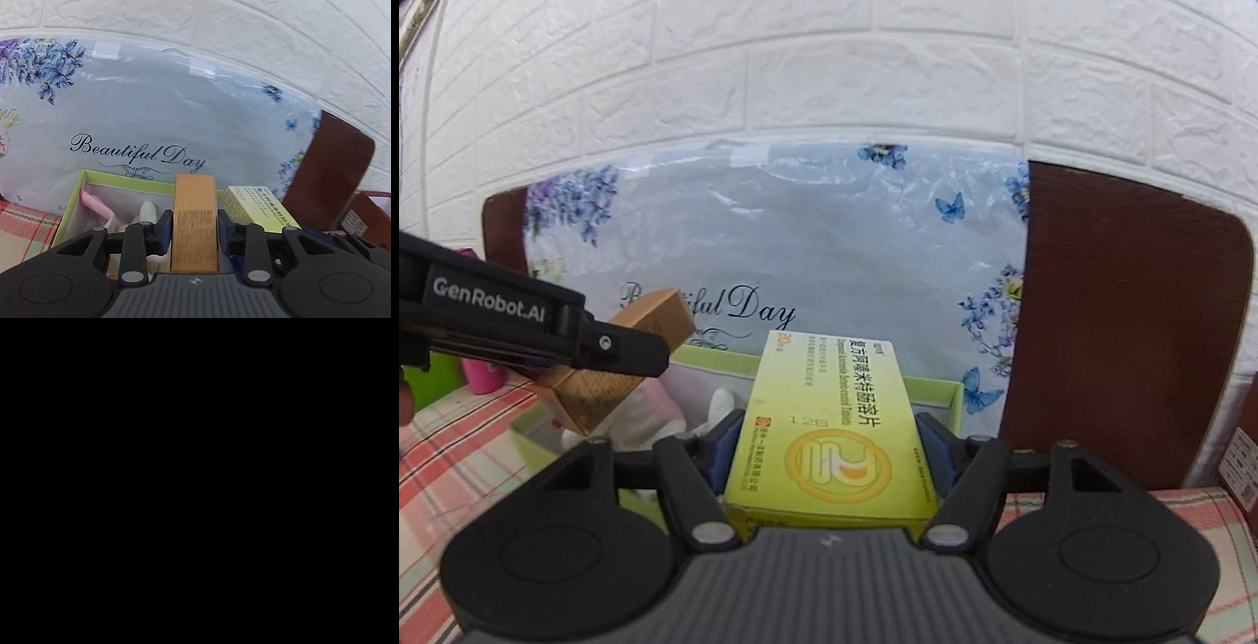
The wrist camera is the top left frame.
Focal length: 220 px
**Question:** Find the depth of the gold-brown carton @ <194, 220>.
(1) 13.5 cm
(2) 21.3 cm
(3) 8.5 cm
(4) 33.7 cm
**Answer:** (1) 13.5 cm

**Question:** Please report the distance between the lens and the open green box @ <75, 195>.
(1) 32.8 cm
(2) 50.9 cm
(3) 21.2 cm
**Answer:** (3) 21.2 cm

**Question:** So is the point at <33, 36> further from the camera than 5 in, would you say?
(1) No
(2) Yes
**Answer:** (2) Yes

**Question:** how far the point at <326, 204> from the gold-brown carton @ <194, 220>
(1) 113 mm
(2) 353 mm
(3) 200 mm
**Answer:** (2) 353 mm

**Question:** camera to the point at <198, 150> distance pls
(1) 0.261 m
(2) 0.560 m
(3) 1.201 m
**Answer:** (1) 0.261 m

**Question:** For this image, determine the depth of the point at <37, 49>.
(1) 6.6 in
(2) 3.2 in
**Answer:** (1) 6.6 in

